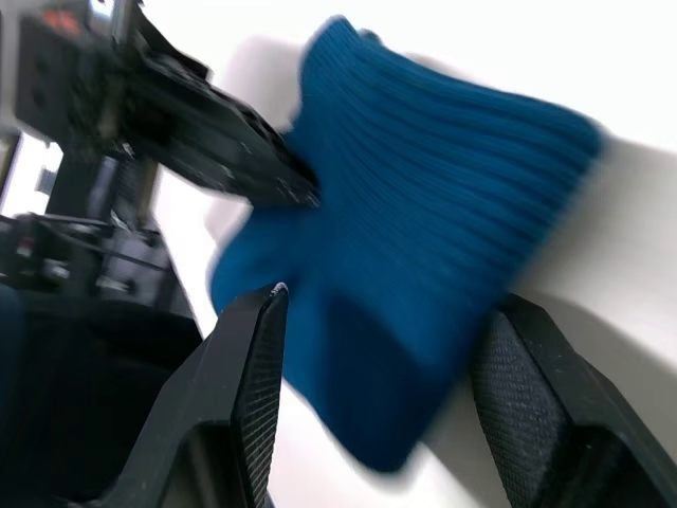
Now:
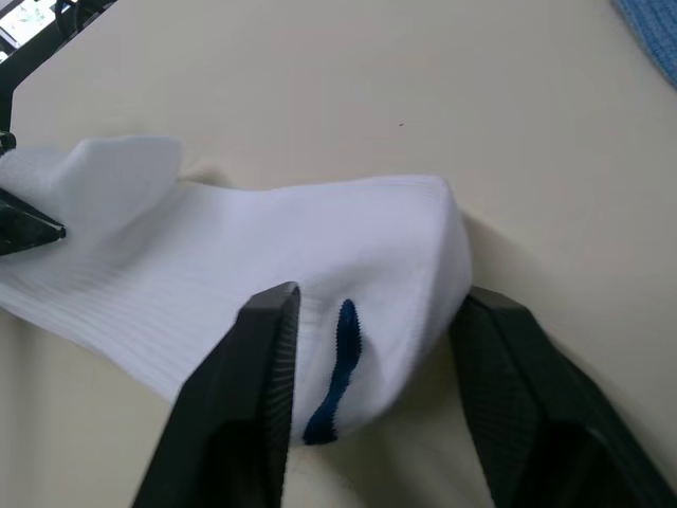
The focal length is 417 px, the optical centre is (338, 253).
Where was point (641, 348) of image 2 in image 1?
out of view
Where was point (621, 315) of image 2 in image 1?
out of view
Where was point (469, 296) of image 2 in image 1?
on the gripper
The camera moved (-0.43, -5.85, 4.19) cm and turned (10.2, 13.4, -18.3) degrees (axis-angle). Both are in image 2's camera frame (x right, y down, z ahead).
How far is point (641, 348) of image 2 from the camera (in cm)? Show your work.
Same point in image 1: out of view, so can't triangulate
Depth ≈ 8.3 cm
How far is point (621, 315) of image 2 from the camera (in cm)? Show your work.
Same point in image 1: out of view, so can't triangulate
Depth ≈ 8.7 cm
